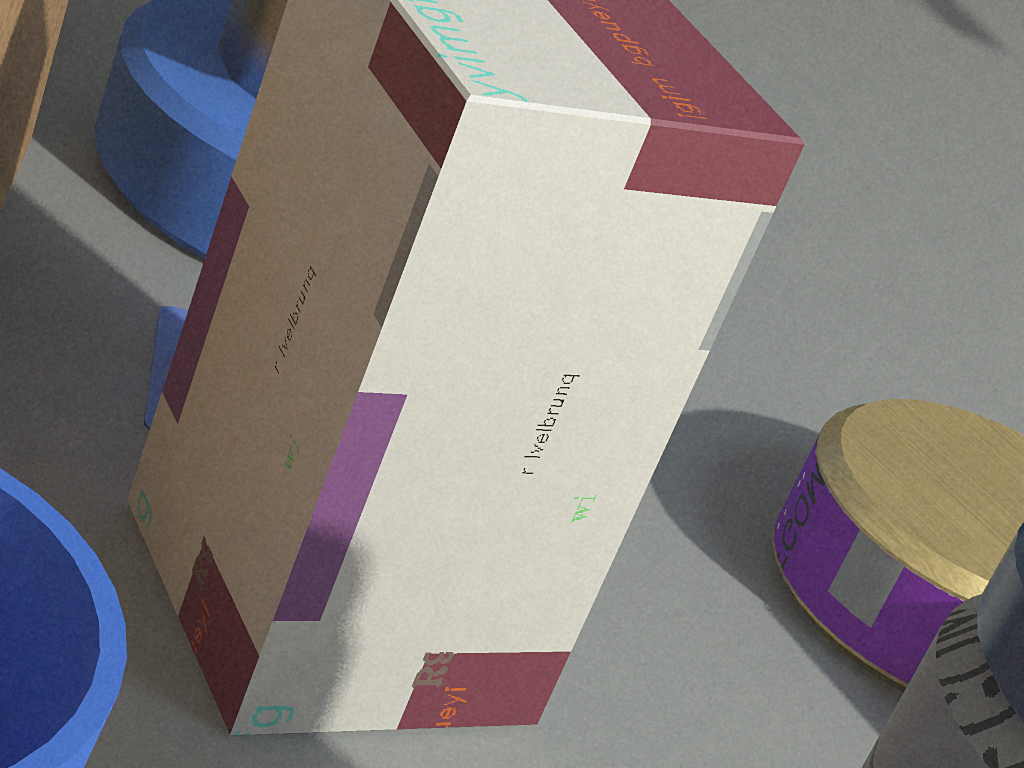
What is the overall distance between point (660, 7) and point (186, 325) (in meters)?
0.111

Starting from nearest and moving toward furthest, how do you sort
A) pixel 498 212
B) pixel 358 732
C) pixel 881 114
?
pixel 498 212
pixel 358 732
pixel 881 114

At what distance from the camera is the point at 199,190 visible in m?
0.551

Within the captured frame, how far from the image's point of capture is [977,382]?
2.159 feet

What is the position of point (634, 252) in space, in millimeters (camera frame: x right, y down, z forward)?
(21, -22, 385)

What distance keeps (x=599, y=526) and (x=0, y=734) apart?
0.173 meters

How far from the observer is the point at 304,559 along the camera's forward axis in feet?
1.304

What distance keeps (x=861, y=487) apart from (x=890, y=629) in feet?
0.106

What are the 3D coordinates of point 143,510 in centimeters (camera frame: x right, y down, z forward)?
(-7.5, 2.6, 45.8)

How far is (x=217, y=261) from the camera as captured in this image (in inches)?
17.01

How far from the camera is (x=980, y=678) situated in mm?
285

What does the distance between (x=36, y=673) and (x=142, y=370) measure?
0.828 ft

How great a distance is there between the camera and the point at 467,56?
36.5cm

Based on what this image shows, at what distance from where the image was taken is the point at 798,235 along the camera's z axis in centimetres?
70.3

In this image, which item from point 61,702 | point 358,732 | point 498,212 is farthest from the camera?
point 358,732

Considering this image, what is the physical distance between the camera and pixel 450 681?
43.3cm

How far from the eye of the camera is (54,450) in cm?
47.4

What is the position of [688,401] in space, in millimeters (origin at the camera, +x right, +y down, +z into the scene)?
(46, 5, 588)

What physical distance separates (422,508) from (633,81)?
0.084 metres

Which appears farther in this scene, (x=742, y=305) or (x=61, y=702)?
(x=742, y=305)

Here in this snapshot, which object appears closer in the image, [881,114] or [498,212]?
[498,212]

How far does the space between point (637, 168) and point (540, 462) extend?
2.42 inches

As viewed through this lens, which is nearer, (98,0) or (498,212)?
(498,212)
